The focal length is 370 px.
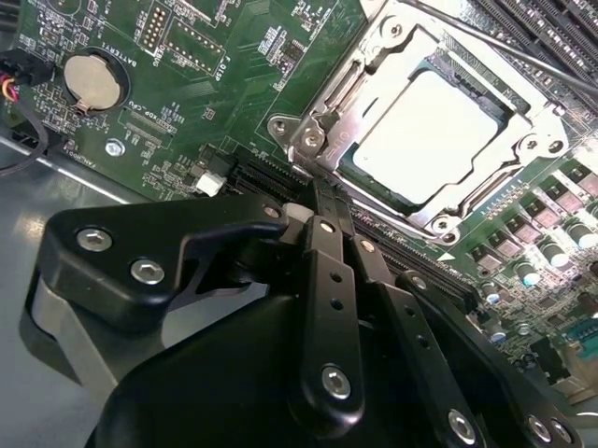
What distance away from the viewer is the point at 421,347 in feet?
0.267

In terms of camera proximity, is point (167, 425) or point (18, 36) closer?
point (167, 425)

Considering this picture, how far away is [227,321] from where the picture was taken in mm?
75

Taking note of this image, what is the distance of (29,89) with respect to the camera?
0.464 ft

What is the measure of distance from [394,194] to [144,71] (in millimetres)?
109

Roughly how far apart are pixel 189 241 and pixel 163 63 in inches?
3.26

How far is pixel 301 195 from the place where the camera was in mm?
159

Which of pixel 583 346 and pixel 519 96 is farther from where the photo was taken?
pixel 583 346

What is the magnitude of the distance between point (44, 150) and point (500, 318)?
235mm

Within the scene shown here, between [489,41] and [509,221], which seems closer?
[489,41]

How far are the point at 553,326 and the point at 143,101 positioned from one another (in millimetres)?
236

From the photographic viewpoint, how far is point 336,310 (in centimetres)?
8.1

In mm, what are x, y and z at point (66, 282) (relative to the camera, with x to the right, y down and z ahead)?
(-42, 11, 67)

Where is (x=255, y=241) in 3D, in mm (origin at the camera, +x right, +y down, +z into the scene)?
(-12, 5, 104)

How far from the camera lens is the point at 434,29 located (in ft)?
0.395

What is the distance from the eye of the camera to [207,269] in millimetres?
104

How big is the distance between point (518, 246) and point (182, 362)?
0.160m

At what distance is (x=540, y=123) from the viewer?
0.452 feet

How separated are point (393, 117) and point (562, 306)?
149 mm

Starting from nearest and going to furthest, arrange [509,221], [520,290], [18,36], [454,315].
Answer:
1. [454,315]
2. [18,36]
3. [509,221]
4. [520,290]

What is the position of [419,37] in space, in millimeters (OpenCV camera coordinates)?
(40, -60, 120)

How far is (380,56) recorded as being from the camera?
4.89 inches

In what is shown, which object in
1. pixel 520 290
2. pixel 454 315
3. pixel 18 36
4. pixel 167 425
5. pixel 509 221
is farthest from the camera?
pixel 520 290
